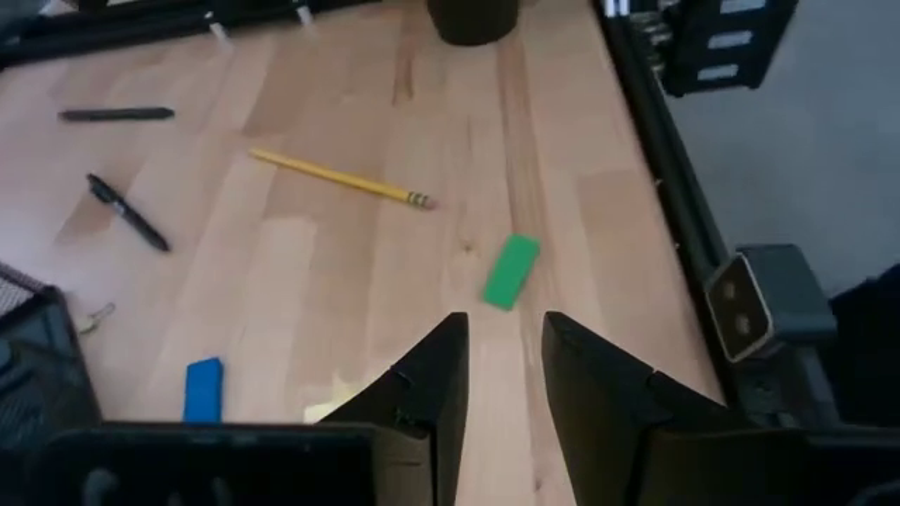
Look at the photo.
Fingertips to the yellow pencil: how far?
Measured at the fingertips, my distance to the yellow pencil is 9.2 inches.

